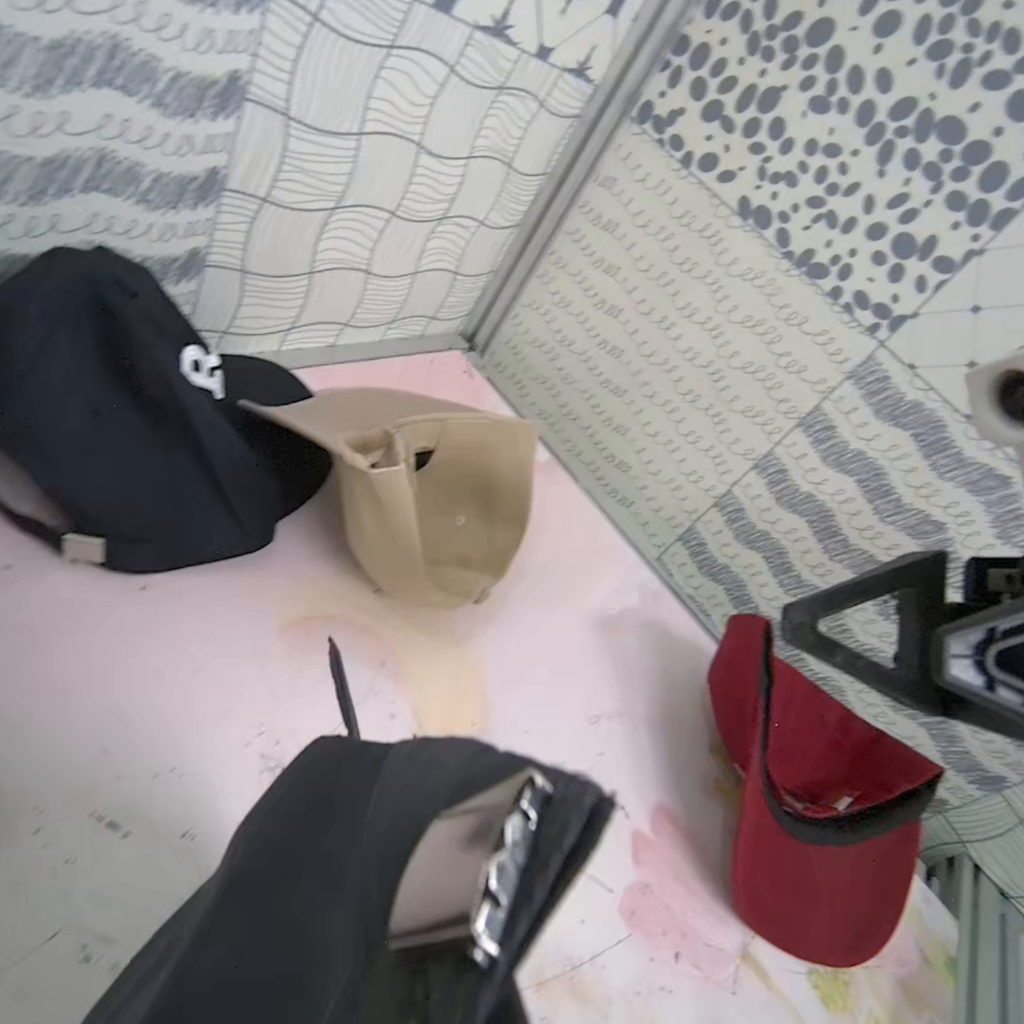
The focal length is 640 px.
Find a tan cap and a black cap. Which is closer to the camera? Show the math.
Tan cap: at (433, 464), depth ≈ 48.7 cm
Black cap: at (80, 376), depth ≈ 33.5 cm
Compare the depths: 33.5 < 48.7
Closer: black cap
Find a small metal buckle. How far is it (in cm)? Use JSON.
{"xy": [86, 547], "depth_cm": 35.1}
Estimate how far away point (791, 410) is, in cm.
62.0
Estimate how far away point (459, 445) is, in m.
0.485
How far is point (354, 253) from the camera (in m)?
0.572
